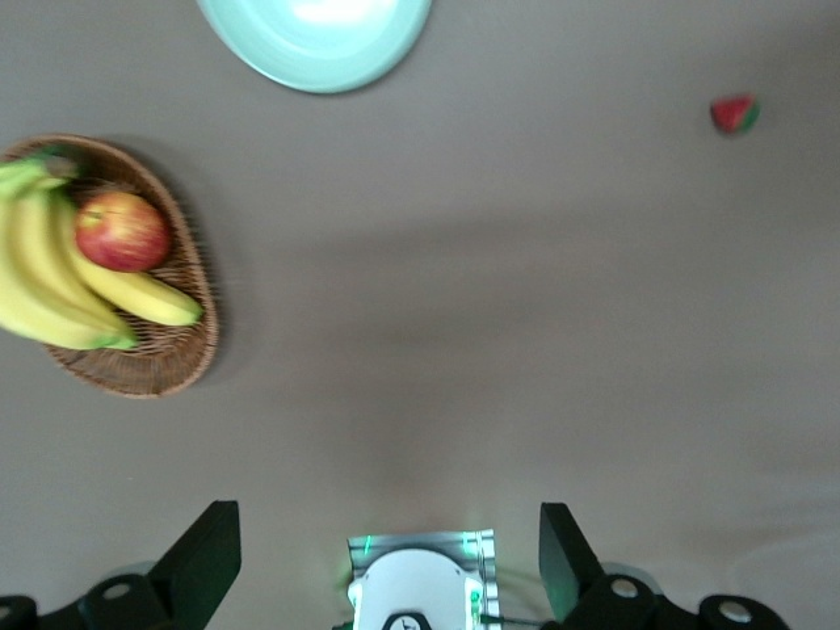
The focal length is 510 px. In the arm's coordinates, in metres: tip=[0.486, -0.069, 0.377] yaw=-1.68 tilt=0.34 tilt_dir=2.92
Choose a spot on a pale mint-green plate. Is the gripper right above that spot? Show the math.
Pale mint-green plate: at (322, 46)
Going straight down, the gripper lands at: (427, 223)
Gap right in the image ≈ -0.090 m
Gap up in the image ≈ 0.161 m
Image right, in the arm's axes = (cos(yaw), sin(yaw)) = (cos(-1.68), sin(-1.68)) = (-0.109, -0.994)
Image up, in the arm's axes = (-sin(yaw), cos(yaw)) = (0.994, -0.109)
Move = gap right * image right + gap up * image up = -0.090 * (-0.109, -0.994) + 0.161 * (0.994, -0.109) = (0.170, 0.072) m
Goal = tip + move = (0.486, -0.069) + (0.170, 0.072) = (0.656, 0.003) m
Length of the move = sqrt(0.170^2 + 0.072^2) = 0.185 m
Lined up (within 0.02 m)? 0.185 >= 0.02, so no
